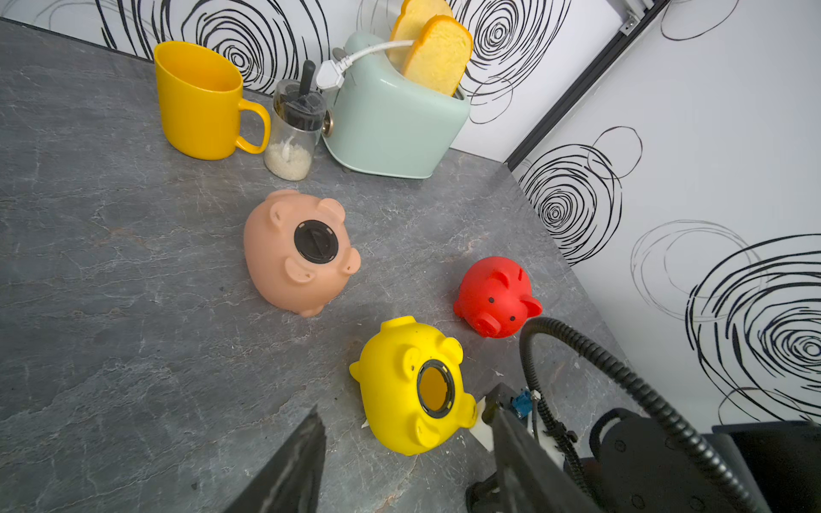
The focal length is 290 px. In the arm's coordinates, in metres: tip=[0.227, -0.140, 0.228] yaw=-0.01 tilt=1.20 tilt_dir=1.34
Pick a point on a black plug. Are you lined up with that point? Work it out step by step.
Black plug: at (317, 241)
Spot straight below the gripper: (280, 471)
Error right in the picture: about -0.027 m (as if seen from straight overhead; perspective puts the point's pixel right of the landing spot)
Error up in the picture: about 0.168 m
Picture right, in the arm's axes = (cos(yaw), sin(yaw)) = (cos(-0.01), sin(-0.01)) = (1.000, -0.010)
Picture up, in the arm's axes = (-sin(yaw), cos(yaw)) = (0.010, 1.000)
Move = error right * picture right + error up * picture up = -0.027 * (1.000, -0.010) + 0.168 * (0.010, 1.000) = (-0.025, 0.168) m
Target = tip + move = (0.227, -0.140) + (-0.025, 0.168) = (0.202, 0.028) m
Length of the move = sqrt((-0.025)^2 + 0.168^2) = 0.170 m
Lined up (within 0.02 m)? 0.170 >= 0.02, so no
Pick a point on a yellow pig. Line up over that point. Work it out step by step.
Yellow pig: at (413, 384)
Spot straight below the gripper: (280, 471)
Error right in the picture: about 0.080 m
Error up in the picture: about 0.056 m
Picture right, in the arm's axes = (cos(yaw), sin(yaw)) = (cos(-0.01), sin(-0.01)) = (1.000, -0.010)
Picture up, in the arm's axes = (-sin(yaw), cos(yaw)) = (0.010, 1.000)
Move = error right * picture right + error up * picture up = 0.080 * (1.000, -0.010) + 0.056 * (0.010, 1.000) = (0.081, 0.055) m
Target = tip + move = (0.227, -0.140) + (0.081, 0.055) = (0.308, -0.085) m
Length of the move = sqrt(0.081^2 + 0.055^2) = 0.098 m
Lined up before the move (within 0.02 m)? 0.098 >= 0.02, so no
